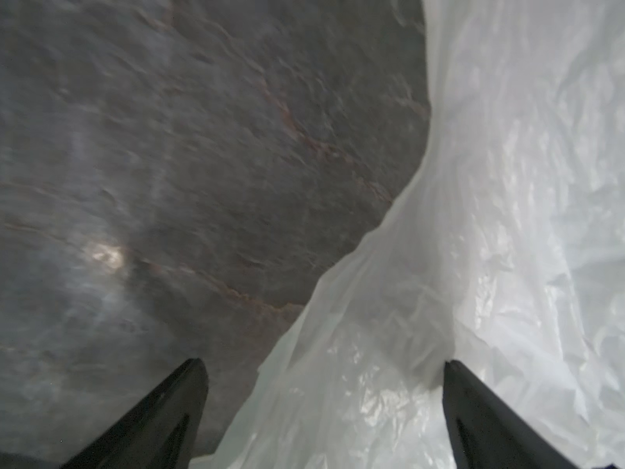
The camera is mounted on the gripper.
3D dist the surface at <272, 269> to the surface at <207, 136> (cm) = 5
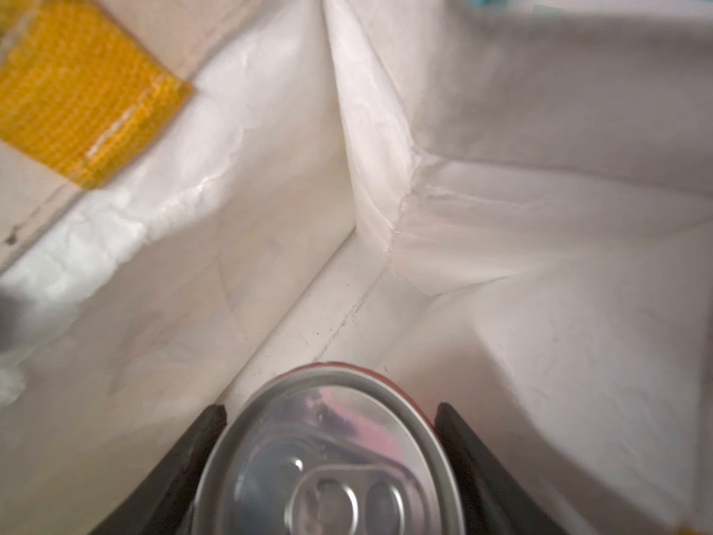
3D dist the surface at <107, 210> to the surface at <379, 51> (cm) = 9
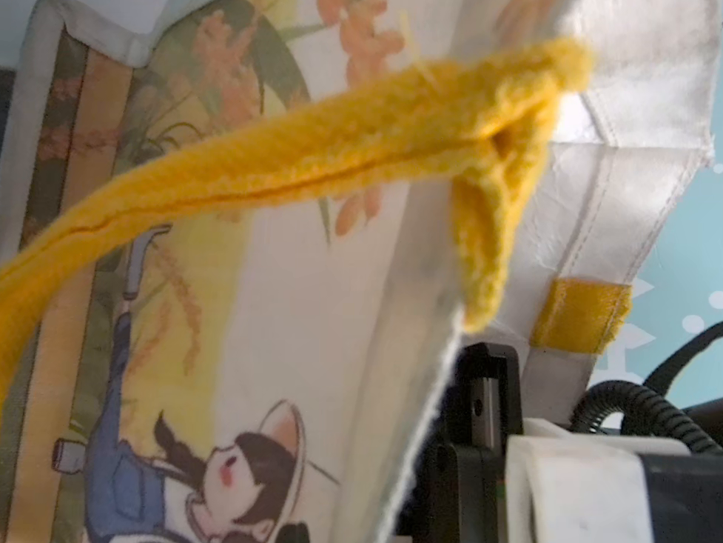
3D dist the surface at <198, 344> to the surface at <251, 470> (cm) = 3
